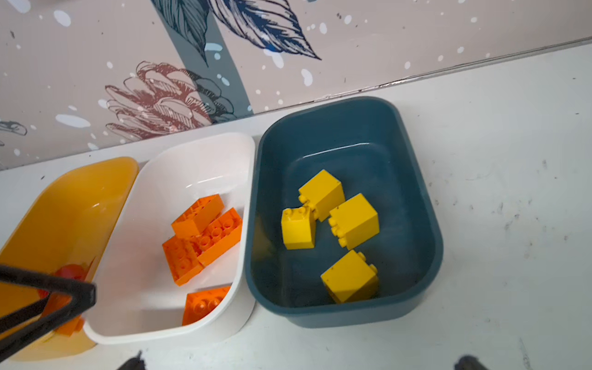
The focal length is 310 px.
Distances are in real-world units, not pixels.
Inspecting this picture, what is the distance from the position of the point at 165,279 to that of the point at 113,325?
71 millimetres

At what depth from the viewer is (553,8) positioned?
43.1cm

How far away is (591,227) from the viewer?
27.1 centimetres

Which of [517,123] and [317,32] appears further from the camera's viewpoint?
[317,32]

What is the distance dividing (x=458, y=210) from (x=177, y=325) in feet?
1.031

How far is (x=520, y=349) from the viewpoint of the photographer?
23.1 cm

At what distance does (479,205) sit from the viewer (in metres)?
0.316

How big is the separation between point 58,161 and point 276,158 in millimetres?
520

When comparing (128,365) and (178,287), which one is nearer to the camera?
(128,365)

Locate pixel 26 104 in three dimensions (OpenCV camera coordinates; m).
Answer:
(-0.523, -0.145, 0.615)

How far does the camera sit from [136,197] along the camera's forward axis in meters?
0.389

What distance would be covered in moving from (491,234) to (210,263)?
0.295 m

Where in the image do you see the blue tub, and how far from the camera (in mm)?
(429, 229), 246 mm

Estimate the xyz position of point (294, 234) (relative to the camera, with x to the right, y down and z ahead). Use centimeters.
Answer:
(-0.2, 5.0, 33.2)

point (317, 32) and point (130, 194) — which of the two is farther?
point (317, 32)

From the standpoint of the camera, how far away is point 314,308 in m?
0.229

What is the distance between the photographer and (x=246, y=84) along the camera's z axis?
551 millimetres

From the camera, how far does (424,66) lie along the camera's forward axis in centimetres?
50.3
